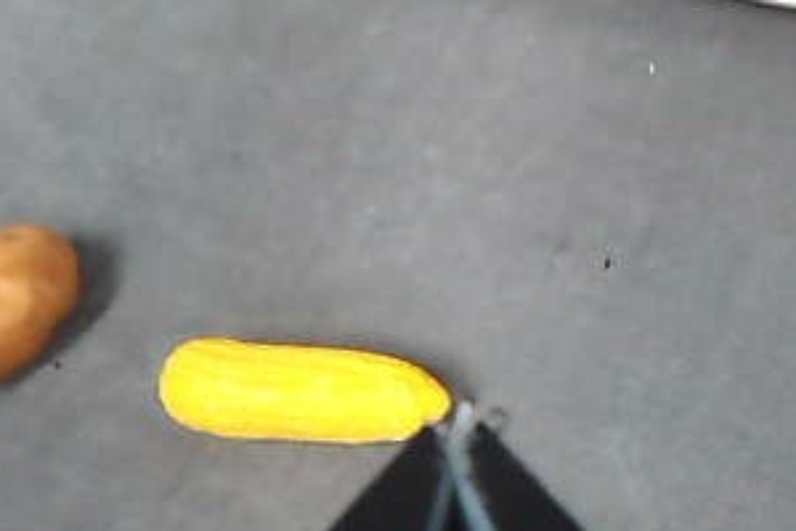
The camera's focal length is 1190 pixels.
The longest visible dimension of the yellow corn cob is 0.132 metres.
The span of the yellow corn cob from edge to edge is 0.039 metres.
In camera coordinates, the yellow corn cob has a depth of 0.527 metres.
